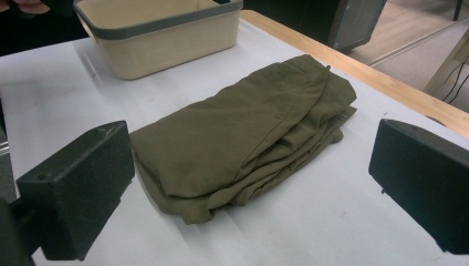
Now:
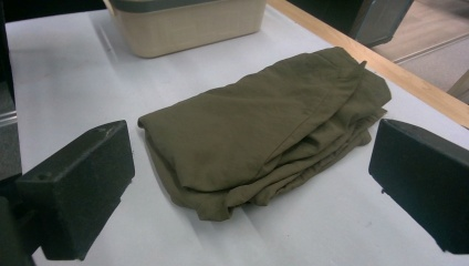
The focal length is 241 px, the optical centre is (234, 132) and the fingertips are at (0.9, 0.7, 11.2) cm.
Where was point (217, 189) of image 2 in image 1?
[199, 194]
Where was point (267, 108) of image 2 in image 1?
[242, 116]
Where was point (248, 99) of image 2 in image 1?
[225, 109]
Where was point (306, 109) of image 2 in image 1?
[279, 114]
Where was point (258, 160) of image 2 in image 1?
[235, 164]
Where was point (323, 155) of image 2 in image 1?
[297, 155]
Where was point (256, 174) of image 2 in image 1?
[234, 177]
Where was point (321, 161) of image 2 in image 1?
[296, 160]
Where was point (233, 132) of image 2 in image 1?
[213, 141]
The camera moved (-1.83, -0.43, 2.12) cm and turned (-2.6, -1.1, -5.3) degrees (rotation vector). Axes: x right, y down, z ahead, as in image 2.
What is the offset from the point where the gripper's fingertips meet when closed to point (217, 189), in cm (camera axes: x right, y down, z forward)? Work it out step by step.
Same point in image 1: (199, 194)
Lens distortion: small
Without the rotation = (199, 194) rotated by (2.6, 1.1, 5.3) degrees = (199, 179)
Disparity in x = 199 - 217 = -18 px
Pixels from centre = 199 - 234 = -35 px
Depth = (focal length · move right - pixels from centre · move ahead) / disparity = (241 · (-1.83) - (-35) · 2.12) / (-18) = (-441.03 - (-74.2)) / (-18) = -366.83 / (-18) = 20.4 cm
Right of the camera = (x - centre x) · depth / focal length = (217 - 234) · 20.4 / 241 = -1.4 cm
Down from the camera = (y - centre y) · depth / focal length = (189 - 132) · 20.4 / 241 = 4.8 cm
From the fingertips = (right, down, depth) - fingertips = (-1.4, 4.8, 20.4) - (0.9, 0.7, 11.2) = (-2.3, 4.1, 9.2) cm
Would closing now pinch that exact spot? no
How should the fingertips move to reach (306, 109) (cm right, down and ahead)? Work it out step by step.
Same point in image 1: (279, 114)
Lens distortion: small
Without the rotation = (279, 114) rotated by (2.6, 1.1, 5.3) degrees = (286, 107)
Disparity in x = 286 - 306 = -20 px
Pixels from centre = 286 - 234 = 52 px
Depth = (focal length · move right - pixels from centre · move ahead) / disparity = (241 · (-1.83) - 52 · 2.12) / (-20) = (-441.03 - 110.24) / (-20) = -551.27 / (-20) = 27.6 cm
Right of the camera ≈ 8.4 cm
Down from the camera ≈ -2.7 cm
From the fingertips = (right, down, depth) - fingertips = (8.4, -2.7, 27.6) - (0.9, 0.7, 11.2) = (7.5, -3.4, 16.4) cm
Would closing now pinch that exact spot? no
